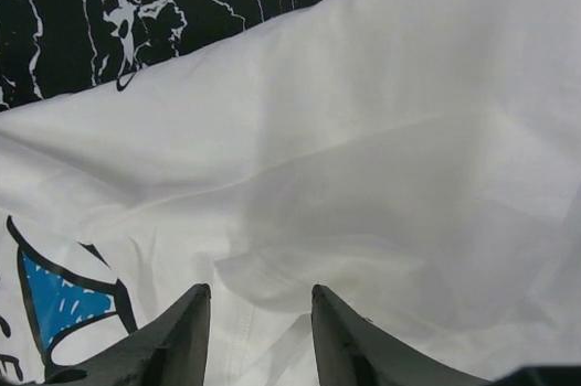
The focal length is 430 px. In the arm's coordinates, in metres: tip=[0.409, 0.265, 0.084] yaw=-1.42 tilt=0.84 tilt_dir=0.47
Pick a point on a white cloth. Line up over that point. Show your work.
White cloth: at (394, 146)
Spot straight below the gripper: (302, 269)
Error right in the picture ≈ 0.041 m
Error up in the picture ≈ 0.057 m
Picture right, in the arm's axes = (cos(yaw), sin(yaw)) = (cos(-1.42), sin(-1.42)) = (0.150, -0.989)
Picture up, in the arm's axes = (-sin(yaw), cos(yaw)) = (0.989, 0.150)
Move = error right × picture right + error up × picture up = 0.041 × (0.150, -0.989) + 0.057 × (0.989, 0.150) = (0.063, -0.032) m
Target = tip + move = (0.409, 0.265) + (0.063, -0.032) = (0.472, 0.233) m
Distance to move = √(0.063² + (-0.032)²) = 0.071 m
Lined up before moving (within 0.02 m)? 0.071 ≥ 0.02, so no
